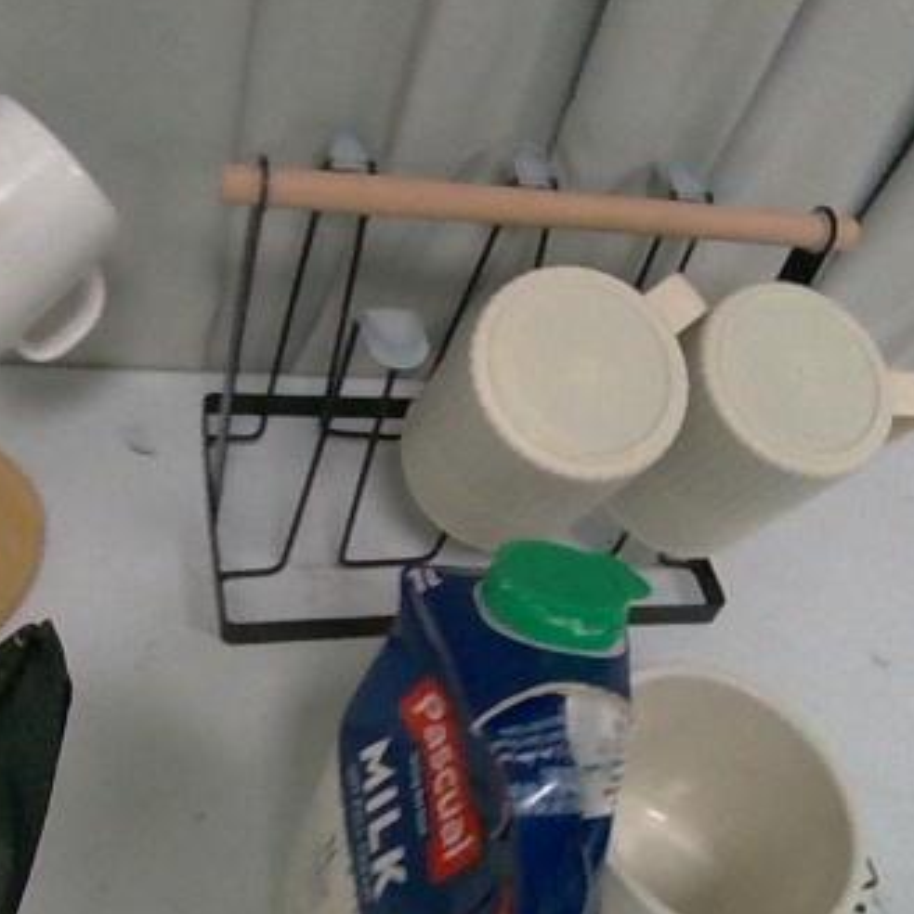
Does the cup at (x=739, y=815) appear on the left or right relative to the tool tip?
Right, no doubt.
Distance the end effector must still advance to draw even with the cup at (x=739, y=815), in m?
It's 0.182 m.
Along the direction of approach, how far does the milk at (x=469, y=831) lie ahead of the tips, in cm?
About 8.9 cm, forward only.
